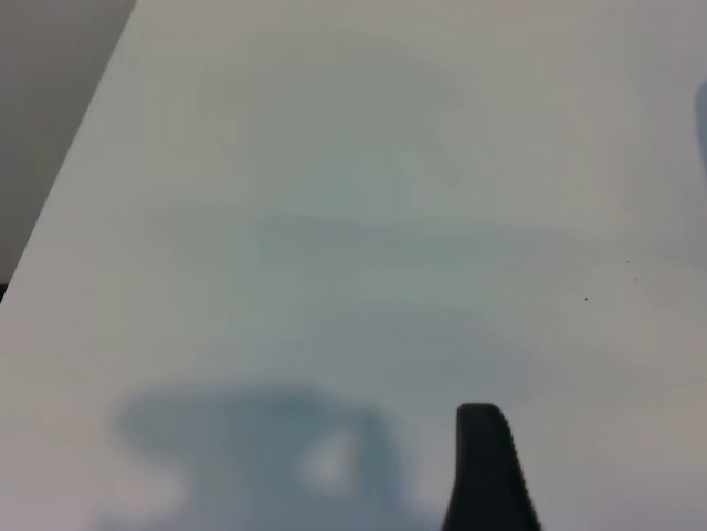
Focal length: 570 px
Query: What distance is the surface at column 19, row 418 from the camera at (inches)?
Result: 8.8 inches.
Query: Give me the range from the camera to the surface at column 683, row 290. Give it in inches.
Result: 9.9 inches.
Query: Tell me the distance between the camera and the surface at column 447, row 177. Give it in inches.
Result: 11.1 inches.
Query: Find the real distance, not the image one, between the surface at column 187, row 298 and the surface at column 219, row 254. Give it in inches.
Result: 1.0 inches.
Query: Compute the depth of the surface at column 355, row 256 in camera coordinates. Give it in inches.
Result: 10.2 inches.
